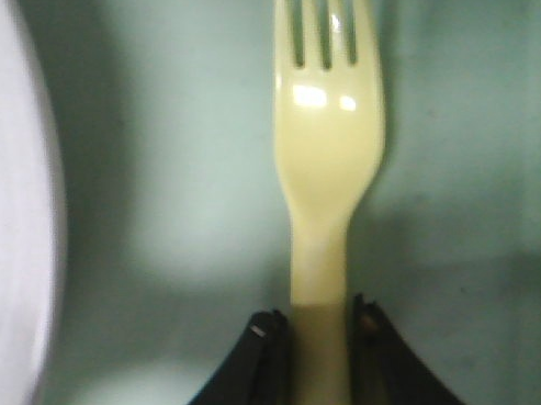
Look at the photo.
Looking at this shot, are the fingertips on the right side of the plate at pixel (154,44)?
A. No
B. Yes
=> B. Yes
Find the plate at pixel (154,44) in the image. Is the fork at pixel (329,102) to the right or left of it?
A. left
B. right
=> B. right
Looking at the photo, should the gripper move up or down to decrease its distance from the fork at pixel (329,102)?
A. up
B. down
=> A. up
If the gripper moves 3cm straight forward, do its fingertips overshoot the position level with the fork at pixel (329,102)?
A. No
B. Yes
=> B. Yes
